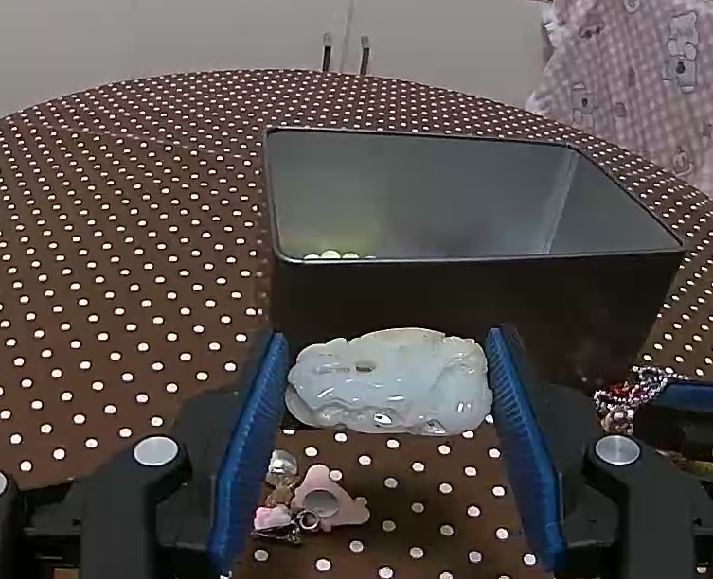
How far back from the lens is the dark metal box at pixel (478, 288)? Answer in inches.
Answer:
6.5
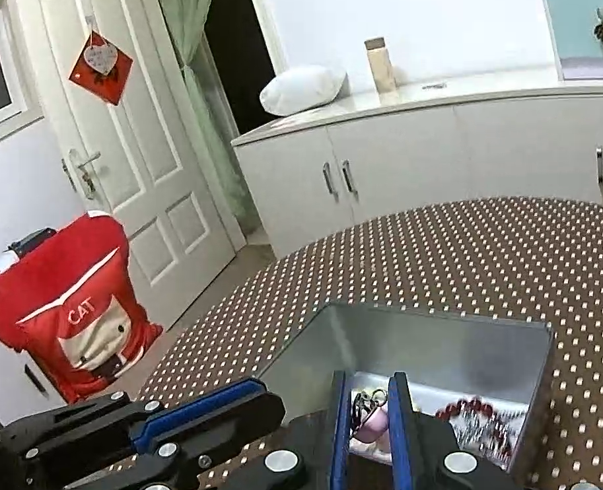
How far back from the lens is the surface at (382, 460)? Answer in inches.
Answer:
5.5
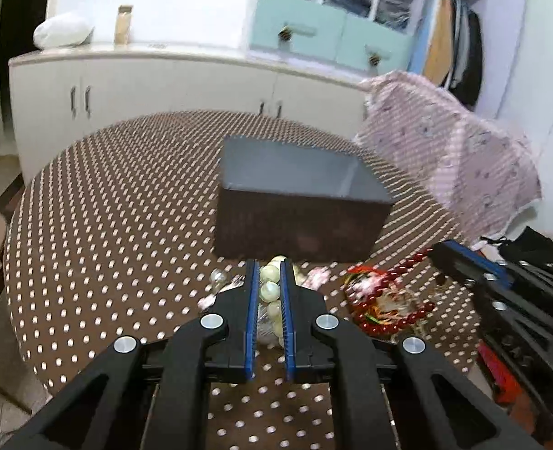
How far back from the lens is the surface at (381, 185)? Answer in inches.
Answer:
9.4
